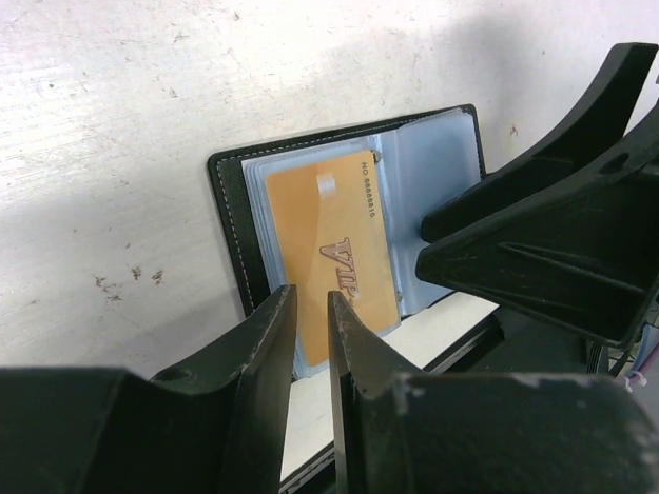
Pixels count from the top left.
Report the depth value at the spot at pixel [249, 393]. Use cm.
Its depth is about 6.8 cm.
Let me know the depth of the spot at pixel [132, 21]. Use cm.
It's roughly 13.7 cm from the lens.
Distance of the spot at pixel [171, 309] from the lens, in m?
Around 0.154 m.
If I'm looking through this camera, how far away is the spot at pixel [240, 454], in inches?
Depth: 2.5 in.
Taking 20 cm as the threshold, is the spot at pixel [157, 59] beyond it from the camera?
Nope
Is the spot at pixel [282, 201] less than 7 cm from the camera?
Nope
